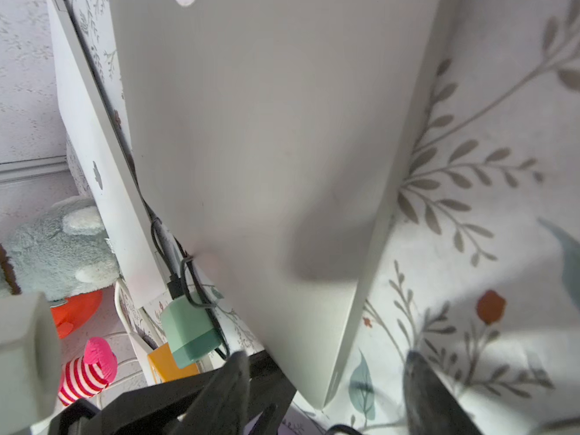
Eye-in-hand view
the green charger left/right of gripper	Left
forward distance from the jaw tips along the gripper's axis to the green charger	0.094 m
